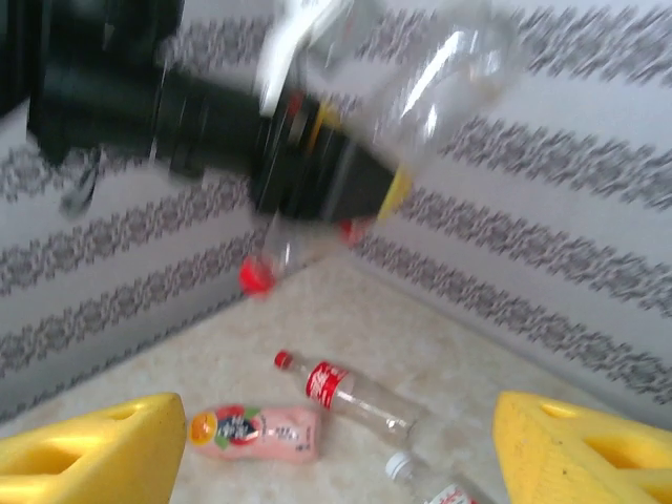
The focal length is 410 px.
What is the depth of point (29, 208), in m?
0.593
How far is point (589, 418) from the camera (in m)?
0.075
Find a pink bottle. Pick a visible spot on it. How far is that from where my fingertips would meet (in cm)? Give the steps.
Where the fingertips would meet: at (339, 412), depth ≈ 9.3 cm
Pink bottle: at (232, 431), depth ≈ 52.6 cm
Forward = object depth - fingertip depth = 52.6 - 9.3 = 43.3 cm
Right of the fingertips ≈ -13.3 cm
Down from the fingertips ≈ 18.8 cm
Total distance = √(forward² + right² + down²) = √(43.3² + (-13.3)² + 18.8²) = 49.0 cm
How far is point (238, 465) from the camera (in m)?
0.549
